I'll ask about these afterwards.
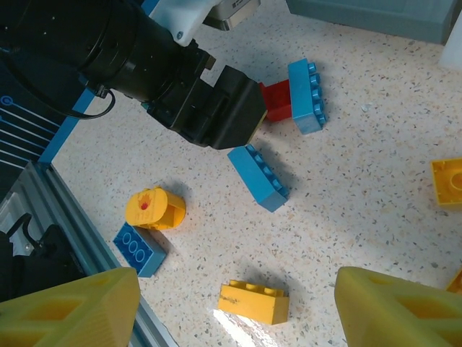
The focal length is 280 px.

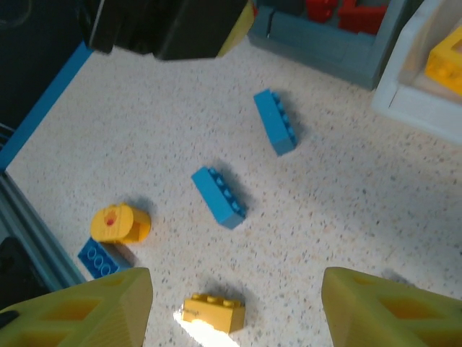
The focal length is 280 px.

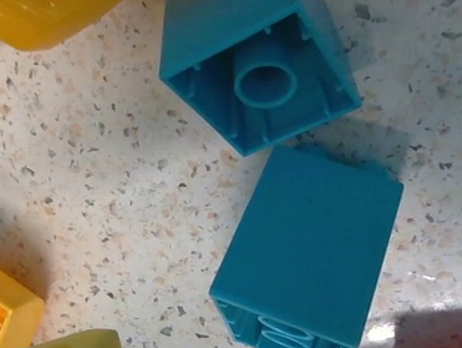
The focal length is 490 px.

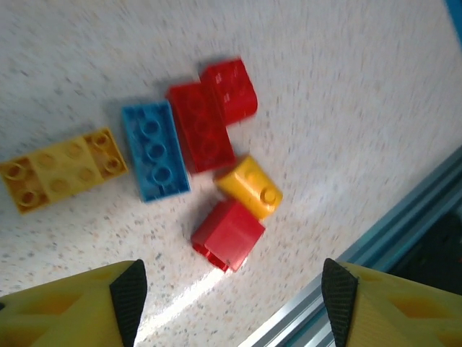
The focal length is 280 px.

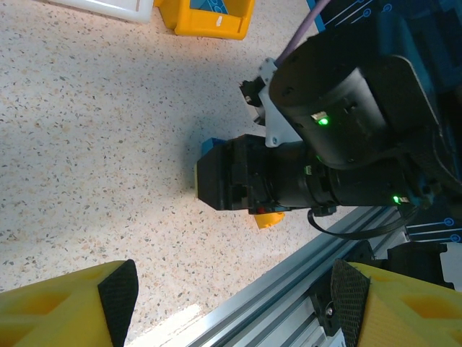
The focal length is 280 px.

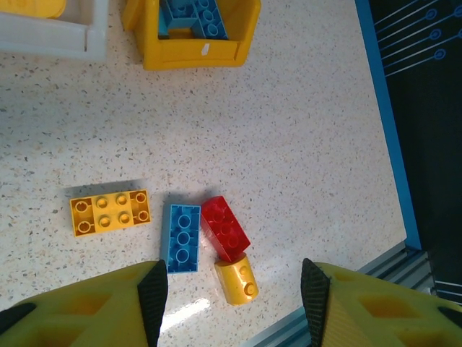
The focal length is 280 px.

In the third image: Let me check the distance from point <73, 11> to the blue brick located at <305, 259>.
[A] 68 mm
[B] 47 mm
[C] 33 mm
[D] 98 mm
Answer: A
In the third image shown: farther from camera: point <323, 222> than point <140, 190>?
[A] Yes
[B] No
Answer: B
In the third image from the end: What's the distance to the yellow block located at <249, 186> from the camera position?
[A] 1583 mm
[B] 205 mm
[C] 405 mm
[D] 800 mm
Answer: B
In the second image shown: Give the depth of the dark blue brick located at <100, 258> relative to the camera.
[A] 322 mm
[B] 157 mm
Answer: A
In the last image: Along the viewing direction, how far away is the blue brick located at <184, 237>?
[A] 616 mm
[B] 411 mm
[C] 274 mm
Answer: C
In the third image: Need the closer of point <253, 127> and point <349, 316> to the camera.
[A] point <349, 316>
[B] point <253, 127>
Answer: A
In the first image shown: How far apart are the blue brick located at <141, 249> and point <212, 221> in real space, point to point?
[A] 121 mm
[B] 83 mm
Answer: B
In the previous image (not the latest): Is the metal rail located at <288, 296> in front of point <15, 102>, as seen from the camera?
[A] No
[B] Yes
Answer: A
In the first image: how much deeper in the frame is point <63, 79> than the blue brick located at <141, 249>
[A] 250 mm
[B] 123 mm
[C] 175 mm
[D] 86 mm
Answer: A
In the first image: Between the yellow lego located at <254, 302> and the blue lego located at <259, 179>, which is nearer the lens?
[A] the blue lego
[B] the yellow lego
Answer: B
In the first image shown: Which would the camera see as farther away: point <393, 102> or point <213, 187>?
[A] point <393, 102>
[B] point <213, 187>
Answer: B
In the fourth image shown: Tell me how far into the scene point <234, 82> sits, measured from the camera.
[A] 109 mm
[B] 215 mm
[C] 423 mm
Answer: B
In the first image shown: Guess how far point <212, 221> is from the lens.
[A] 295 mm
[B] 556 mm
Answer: A
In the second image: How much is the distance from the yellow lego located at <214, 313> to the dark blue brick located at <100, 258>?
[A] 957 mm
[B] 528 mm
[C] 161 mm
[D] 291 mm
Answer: C
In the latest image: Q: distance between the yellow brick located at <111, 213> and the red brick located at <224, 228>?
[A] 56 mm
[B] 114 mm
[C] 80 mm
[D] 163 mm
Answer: B
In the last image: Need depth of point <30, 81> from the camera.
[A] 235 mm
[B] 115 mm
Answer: A
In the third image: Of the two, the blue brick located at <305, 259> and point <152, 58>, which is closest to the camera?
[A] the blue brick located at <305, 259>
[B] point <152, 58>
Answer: A
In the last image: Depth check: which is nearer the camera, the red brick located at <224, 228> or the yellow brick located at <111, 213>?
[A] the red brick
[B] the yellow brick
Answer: B
